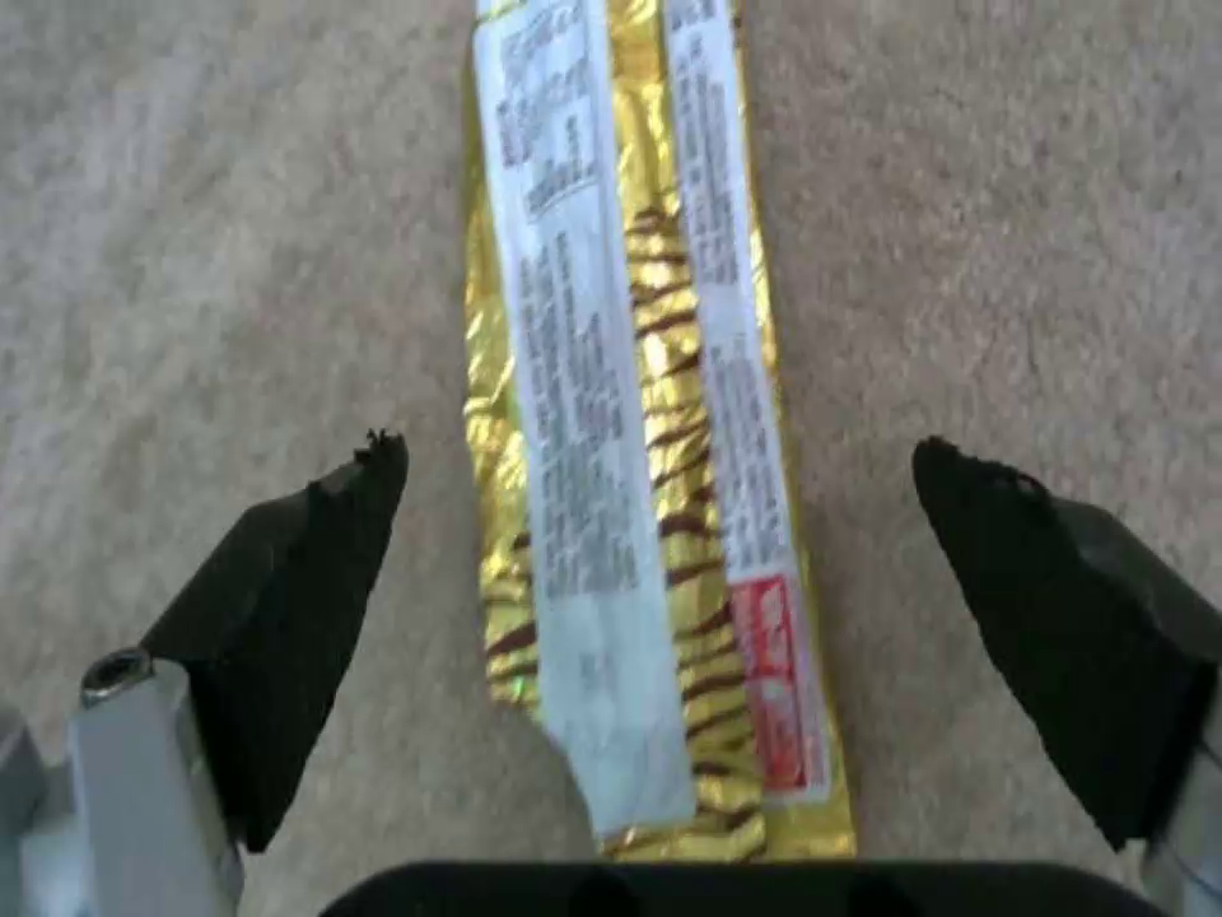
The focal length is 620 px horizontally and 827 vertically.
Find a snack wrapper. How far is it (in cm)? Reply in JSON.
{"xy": [647, 594], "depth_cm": 12.1}
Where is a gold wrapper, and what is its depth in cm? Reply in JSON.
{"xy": [732, 825], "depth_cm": 11.8}
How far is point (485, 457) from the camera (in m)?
0.137
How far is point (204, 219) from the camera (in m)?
0.172
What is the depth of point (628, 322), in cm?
12.6
